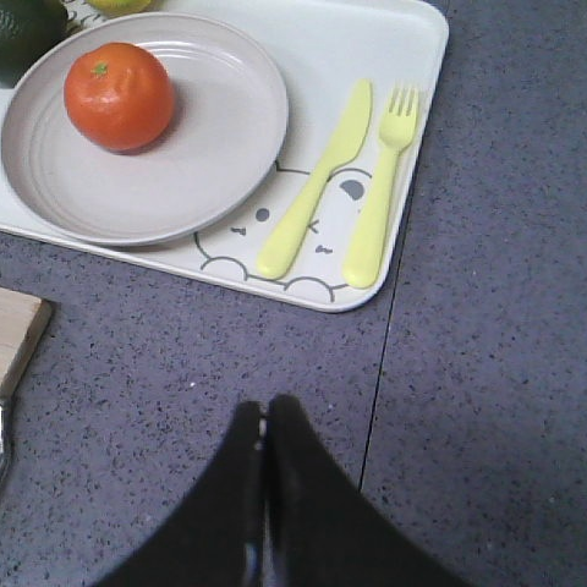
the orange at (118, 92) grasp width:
7.0cm
